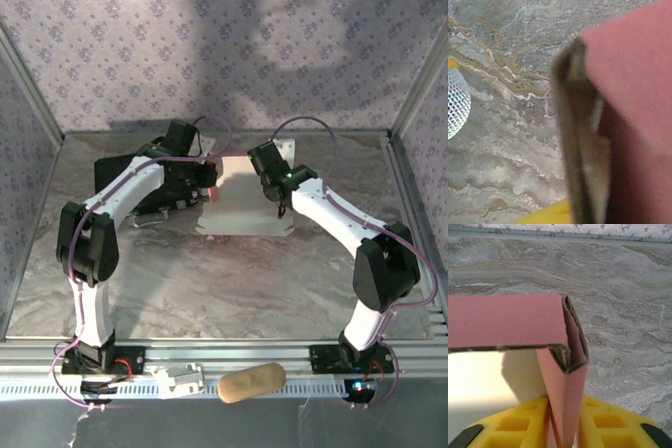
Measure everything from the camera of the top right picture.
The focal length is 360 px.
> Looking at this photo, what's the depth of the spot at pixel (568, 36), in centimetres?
Close to 24.4 centimetres.
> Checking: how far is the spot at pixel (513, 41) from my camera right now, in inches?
Roughly 9.3 inches.
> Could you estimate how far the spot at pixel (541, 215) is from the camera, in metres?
The spot at pixel (541, 215) sits about 0.080 metres away.
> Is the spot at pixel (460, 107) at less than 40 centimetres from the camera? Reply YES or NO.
YES.
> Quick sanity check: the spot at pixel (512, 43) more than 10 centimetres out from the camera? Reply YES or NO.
YES.
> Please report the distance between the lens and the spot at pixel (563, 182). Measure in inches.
Around 9.4 inches.
